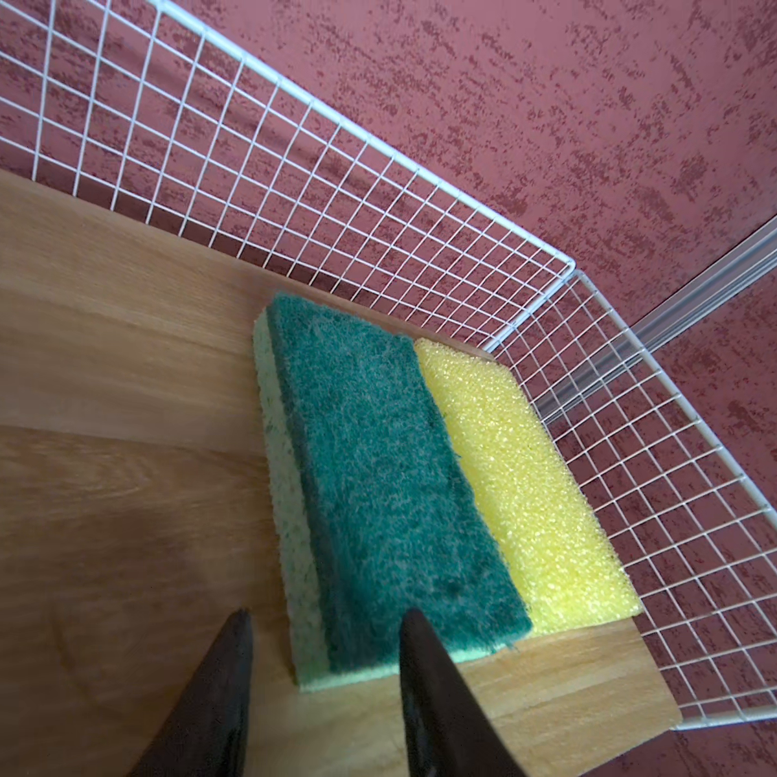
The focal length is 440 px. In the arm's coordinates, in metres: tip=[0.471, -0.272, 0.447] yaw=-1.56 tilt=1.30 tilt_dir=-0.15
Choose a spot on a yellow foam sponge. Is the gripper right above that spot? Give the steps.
Yellow foam sponge: at (529, 484)
Spot straight below the gripper: (295, 654)
Offset right in the image ≈ 0.096 m
Offset up in the image ≈ 0.066 m
Image right, in the arm's axes = (cos(yaw), sin(yaw)) = (cos(-1.56), sin(-1.56)) = (0.011, -1.000)
Image up, in the arm's axes = (-sin(yaw), cos(yaw)) = (1.000, 0.011)
Move = offset right × image right + offset up × image up = 0.096 × (0.011, -1.000) + 0.066 × (1.000, 0.011) = (0.067, -0.095) m
Goal = tip + move = (0.471, -0.272) + (0.067, -0.095) = (0.538, -0.367) m
Length of the move = √(0.067² + (-0.095)²) = 0.116 m
Lined up (within 0.02 m)? 0.116 ≥ 0.02, so no
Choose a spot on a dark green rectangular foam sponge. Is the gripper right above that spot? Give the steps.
Dark green rectangular foam sponge: at (380, 484)
Spot straight below the gripper: (295, 654)
Offset right in the image ≈ 0.020 m
Offset up in the image ≈ 0.042 m
Image right, in the arm's axes = (cos(yaw), sin(yaw)) = (cos(-1.56), sin(-1.56)) = (0.011, -1.000)
Image up, in the arm's axes = (-sin(yaw), cos(yaw)) = (1.000, 0.011)
Move = offset right × image right + offset up × image up = 0.020 × (0.011, -1.000) + 0.042 × (1.000, 0.011) = (0.042, -0.020) m
Goal = tip + move = (0.471, -0.272) + (0.042, -0.020) = (0.513, -0.292) m
Length of the move = √(0.042² + (-0.020)²) = 0.047 m
Lined up (within 0.02 m)? 0.047 ≥ 0.02, so no
